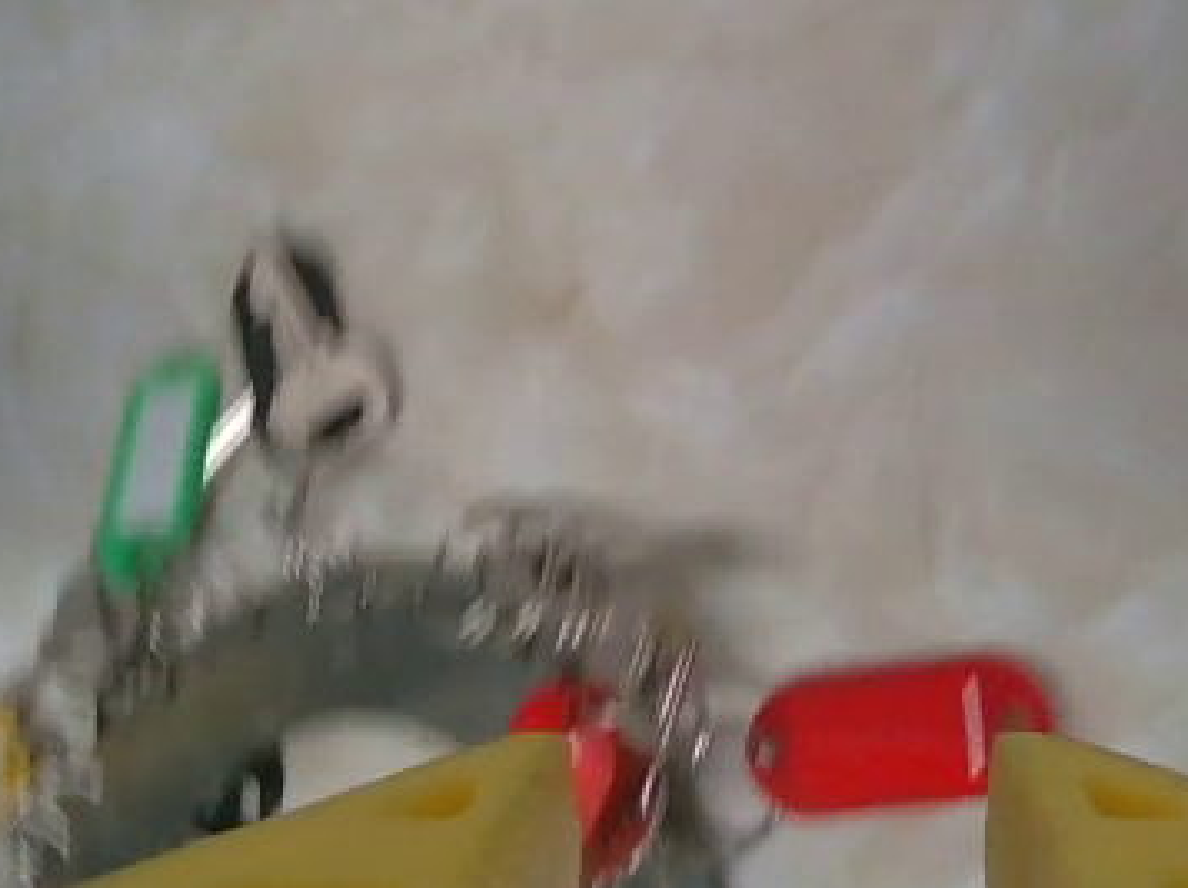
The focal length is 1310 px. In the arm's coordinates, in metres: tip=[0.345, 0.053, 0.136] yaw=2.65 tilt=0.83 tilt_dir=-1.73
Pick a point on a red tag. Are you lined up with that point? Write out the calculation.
Red tag: pixel (866, 736)
Where the gripper would land if lowered straight down: (1047, 766)
Error right in the picture ≈ -0.026 m
Error up in the picture ≈ 0.004 m
Picture right, in the arm's axes = (cos(yaw), sin(yaw)) = (cos(2.65), sin(2.65)) = (-0.882, 0.472)
Picture up, in the arm's axes = (-sin(yaw), cos(yaw)) = (-0.472, -0.882)
Move = error right * picture right + error up * picture up = -0.026 * (-0.882, 0.472) + 0.004 * (-0.472, -0.882) = (0.021, -0.016) m
Target = tip + move = (0.345, 0.053) + (0.021, -0.016) = (0.366, 0.037) m
Distance to move = sqrt(0.021^2 + (-0.016)^2) = 0.026 m
Lined up (within 0.02 m)? 0.026 >= 0.02, so no
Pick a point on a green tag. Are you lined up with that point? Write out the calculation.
Green tag: pixel (158, 470)
Where the gripper would land if lowered straight down: (1047, 766)
Error right in the picture ≈ -0.176 m
Error up in the picture ≈ 0.058 m
Picture right, in the arm's axes = (cos(yaw), sin(yaw)) = (cos(2.65), sin(2.65)) = (-0.882, 0.472)
Picture up, in the arm's axes = (-sin(yaw), cos(yaw)) = (-0.472, -0.882)
Move = error right * picture right + error up * picture up = -0.176 * (-0.882, 0.472) + 0.058 * (-0.472, -0.882) = (0.128, -0.134) m
Target = tip + move = (0.345, 0.053) + (0.128, -0.134) = (0.473, -0.081) m
Distance to move = sqrt(0.128^2 + (-0.134)^2) = 0.185 m
Lined up (within 0.02 m)? 0.185 >= 0.02, so no
